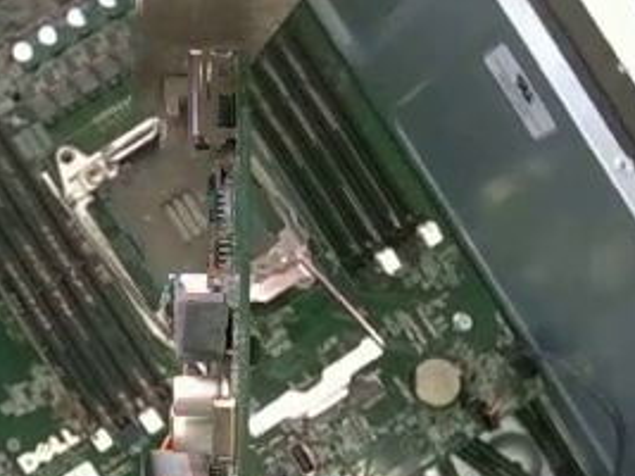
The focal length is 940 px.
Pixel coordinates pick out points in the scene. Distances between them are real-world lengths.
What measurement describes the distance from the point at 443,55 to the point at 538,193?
0.183 ft

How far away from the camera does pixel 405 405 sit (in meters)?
0.398

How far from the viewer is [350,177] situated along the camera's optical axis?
1.309 feet

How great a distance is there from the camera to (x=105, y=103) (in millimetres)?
383

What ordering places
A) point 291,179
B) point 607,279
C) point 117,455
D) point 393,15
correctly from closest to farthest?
point 607,279, point 393,15, point 117,455, point 291,179

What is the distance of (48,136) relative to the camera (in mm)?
377

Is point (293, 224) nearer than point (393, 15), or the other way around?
point (393, 15)

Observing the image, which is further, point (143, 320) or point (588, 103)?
point (143, 320)

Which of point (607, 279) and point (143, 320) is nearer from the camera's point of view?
point (607, 279)

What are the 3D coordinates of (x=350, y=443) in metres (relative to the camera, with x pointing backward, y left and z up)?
(-0.392, -0.013, -0.085)

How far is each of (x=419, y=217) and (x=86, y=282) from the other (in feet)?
0.457

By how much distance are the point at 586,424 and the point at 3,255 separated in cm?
24.9

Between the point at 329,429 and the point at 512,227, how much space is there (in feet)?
0.361

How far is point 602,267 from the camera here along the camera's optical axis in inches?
12.05

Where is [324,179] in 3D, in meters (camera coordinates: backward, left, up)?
(-0.397, -0.002, 0.024)

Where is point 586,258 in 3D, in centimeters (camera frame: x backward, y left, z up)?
(-31.3, -8.3, -0.7)

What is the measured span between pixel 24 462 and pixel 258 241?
5.18 inches

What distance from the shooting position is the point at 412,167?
0.405m

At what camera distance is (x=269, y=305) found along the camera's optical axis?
0.388 m

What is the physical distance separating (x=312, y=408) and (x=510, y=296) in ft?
0.355

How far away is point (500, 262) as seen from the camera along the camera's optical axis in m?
0.386

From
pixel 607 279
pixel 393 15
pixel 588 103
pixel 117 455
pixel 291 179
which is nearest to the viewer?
pixel 588 103

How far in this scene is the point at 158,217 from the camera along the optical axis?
38.2 cm
